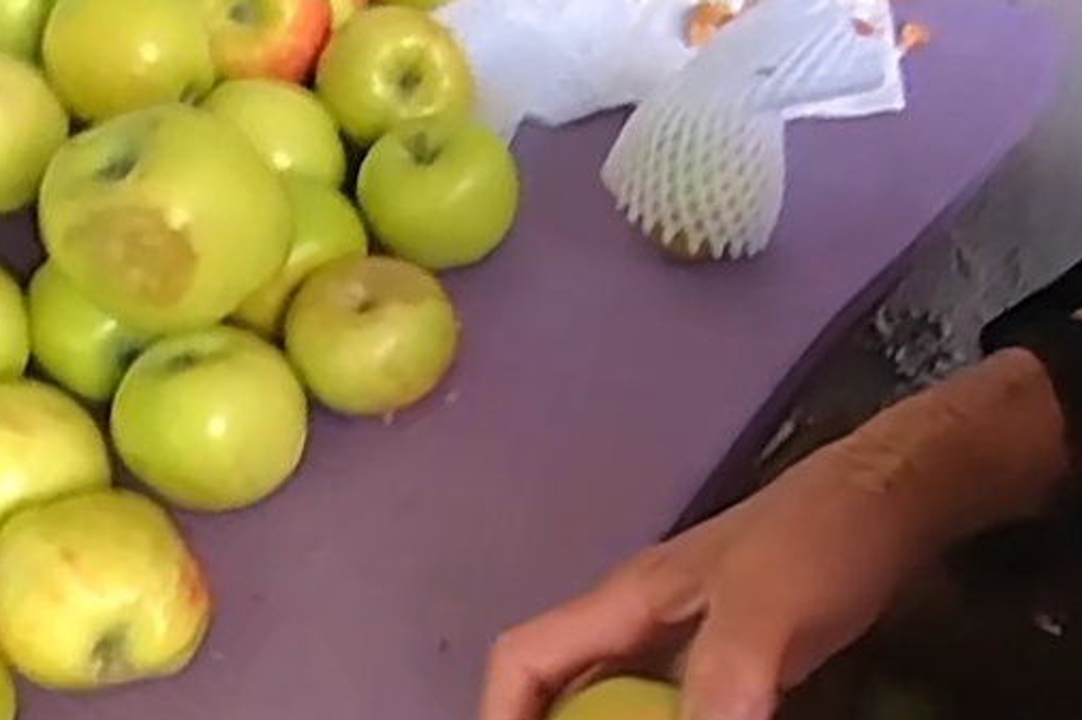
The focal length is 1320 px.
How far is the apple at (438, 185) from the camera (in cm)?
54.3
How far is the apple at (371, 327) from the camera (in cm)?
49.6
